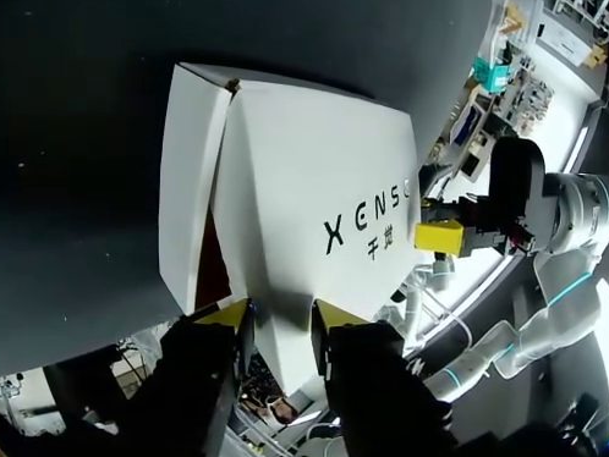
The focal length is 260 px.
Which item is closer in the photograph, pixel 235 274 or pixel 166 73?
pixel 166 73

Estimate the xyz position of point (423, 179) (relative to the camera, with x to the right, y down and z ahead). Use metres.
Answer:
(0.604, -0.238, 1.187)

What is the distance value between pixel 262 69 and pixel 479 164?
15.206 ft

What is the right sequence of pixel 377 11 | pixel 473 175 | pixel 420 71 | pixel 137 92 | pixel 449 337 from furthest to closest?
pixel 449 337 > pixel 473 175 > pixel 420 71 > pixel 377 11 > pixel 137 92

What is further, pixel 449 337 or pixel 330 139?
pixel 449 337

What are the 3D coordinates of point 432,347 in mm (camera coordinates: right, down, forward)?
(2635, 2470, 4430)

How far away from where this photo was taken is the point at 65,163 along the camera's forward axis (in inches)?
2.75

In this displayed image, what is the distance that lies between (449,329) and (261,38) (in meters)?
5.61

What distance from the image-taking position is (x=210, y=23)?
0.258 feet

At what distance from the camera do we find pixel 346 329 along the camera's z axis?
0.09m

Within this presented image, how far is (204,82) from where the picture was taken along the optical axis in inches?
2.88

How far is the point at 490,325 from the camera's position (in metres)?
3.62

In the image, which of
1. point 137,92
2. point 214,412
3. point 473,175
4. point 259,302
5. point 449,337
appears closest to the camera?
point 214,412

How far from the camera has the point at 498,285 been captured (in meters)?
3.71

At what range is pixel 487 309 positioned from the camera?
376.7 centimetres

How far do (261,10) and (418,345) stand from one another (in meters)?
1.58

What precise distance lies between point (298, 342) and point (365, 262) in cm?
7.1

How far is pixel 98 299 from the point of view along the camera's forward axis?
0.422ft

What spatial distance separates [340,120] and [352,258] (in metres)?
0.08

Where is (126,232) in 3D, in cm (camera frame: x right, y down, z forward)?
(-9.9, 0.4, 12.0)

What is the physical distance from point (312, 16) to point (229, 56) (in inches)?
2.28

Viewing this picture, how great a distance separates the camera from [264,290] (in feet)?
0.36

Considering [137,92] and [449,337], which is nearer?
[137,92]
